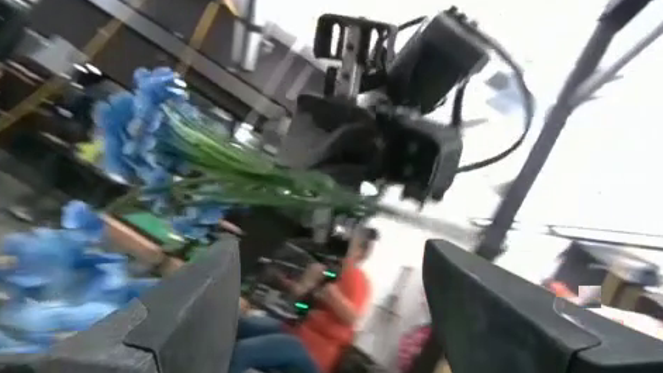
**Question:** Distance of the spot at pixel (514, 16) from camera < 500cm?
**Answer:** yep

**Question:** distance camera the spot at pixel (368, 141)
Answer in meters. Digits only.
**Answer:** 0.310

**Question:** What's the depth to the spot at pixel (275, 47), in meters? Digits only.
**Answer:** 4.574

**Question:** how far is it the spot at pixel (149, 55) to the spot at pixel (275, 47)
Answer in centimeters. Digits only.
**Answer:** 124.7

